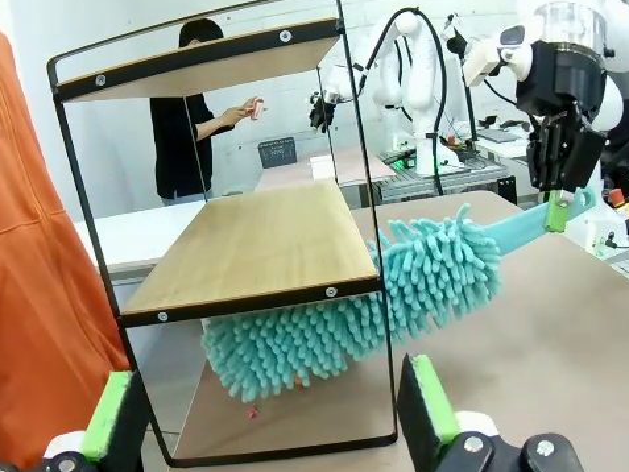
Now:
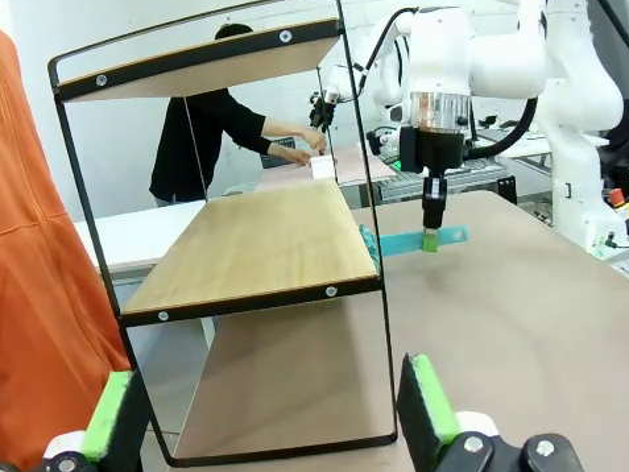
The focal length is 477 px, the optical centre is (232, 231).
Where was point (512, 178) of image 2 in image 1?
[512, 178]
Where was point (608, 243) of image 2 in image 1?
[608, 243]
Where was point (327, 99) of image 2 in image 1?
[327, 99]
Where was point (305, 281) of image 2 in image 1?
[305, 281]
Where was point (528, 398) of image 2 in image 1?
[528, 399]
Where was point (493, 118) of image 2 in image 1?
[493, 117]
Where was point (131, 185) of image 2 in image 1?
[131, 185]
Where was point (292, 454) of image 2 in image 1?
[292, 454]
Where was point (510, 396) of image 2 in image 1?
[511, 396]
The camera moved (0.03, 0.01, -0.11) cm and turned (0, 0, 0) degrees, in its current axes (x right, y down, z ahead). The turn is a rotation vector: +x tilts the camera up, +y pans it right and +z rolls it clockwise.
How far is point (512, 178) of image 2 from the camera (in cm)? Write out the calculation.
Same point in image 1: (512, 178)
Lens distortion: too large to triangulate
Estimated depth ≈ 183.8 cm
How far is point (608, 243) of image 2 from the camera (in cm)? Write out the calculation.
Same point in image 1: (608, 243)
Lens distortion: too large to triangulate
Estimated depth ≈ 80.4 cm
